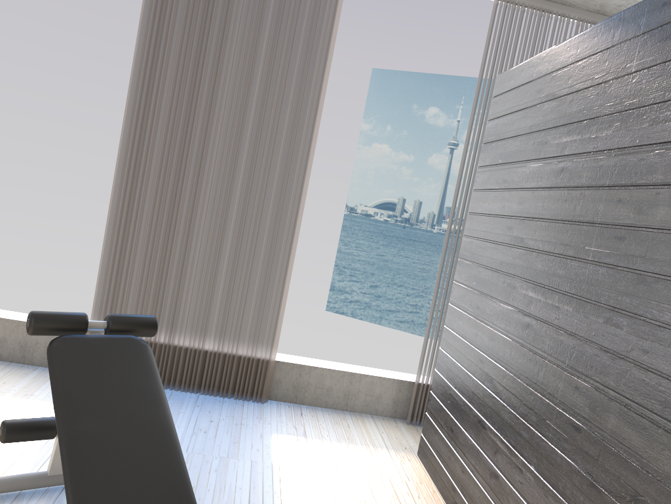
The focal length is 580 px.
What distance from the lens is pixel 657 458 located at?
1494mm

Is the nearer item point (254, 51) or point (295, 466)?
point (295, 466)

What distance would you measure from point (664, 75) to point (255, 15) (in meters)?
2.38

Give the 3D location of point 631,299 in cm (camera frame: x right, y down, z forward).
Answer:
(87, 14, 171)

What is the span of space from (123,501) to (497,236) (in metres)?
1.92

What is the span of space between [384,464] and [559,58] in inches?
84.5

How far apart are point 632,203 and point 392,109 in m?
33.1

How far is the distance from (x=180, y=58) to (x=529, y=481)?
283 centimetres

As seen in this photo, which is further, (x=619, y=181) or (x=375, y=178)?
(x=375, y=178)

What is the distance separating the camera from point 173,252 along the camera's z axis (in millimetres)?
3469

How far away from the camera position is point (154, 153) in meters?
3.41

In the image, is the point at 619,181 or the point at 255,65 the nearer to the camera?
the point at 619,181

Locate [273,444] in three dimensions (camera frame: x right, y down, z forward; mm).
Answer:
(-326, 1011, 3055)

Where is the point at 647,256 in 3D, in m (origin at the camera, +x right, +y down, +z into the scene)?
(0.90, 0.01, 1.67)

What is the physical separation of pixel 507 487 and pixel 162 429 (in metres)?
1.31

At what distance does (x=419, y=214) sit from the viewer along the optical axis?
3312cm

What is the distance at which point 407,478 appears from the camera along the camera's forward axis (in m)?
2.97

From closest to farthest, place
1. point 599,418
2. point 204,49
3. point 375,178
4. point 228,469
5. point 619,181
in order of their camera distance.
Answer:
point 599,418 → point 619,181 → point 228,469 → point 204,49 → point 375,178

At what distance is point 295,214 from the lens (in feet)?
11.7

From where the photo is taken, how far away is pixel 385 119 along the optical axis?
111 feet

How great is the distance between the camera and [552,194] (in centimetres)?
229

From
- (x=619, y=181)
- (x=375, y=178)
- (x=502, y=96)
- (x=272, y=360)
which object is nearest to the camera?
(x=619, y=181)

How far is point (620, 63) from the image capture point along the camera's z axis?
1986 mm
